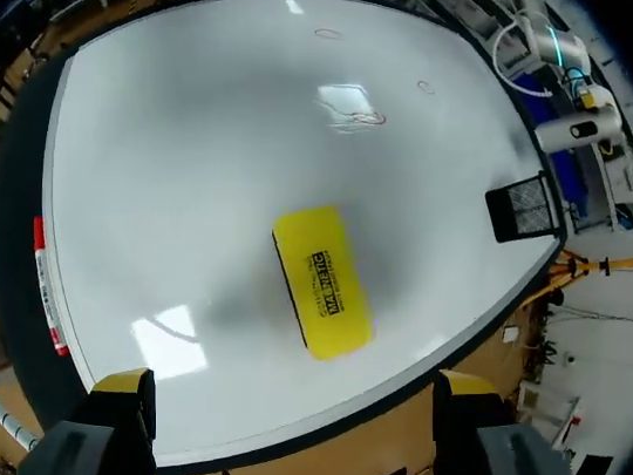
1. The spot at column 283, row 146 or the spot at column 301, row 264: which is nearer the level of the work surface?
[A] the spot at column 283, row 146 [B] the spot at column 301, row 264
A
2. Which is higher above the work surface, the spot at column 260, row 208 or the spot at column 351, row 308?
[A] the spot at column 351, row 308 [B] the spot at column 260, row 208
A
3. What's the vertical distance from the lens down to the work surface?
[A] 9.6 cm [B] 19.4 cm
B
